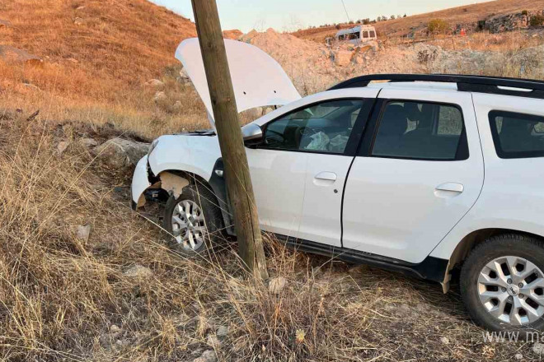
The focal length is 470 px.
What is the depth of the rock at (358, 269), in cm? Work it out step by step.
Endpoints: (347, 269), (368, 269)
Real size ≈ 18.0 cm
Size in the image = 368 - 347 = 21 px
Depth = focal length * real size / size in the image = 470 * 18.0 / 21 = 402.9 cm
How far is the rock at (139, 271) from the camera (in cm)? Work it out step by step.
Endpoints: (122, 270), (152, 273)
Real size ≈ 23.9 cm
Size in the image = sqrt((152 - 122)^2 + (273 - 270)^2) = 30 px
Depth = focal length * real size / size in the image = 470 * 23.9 / 30 = 374.4 cm
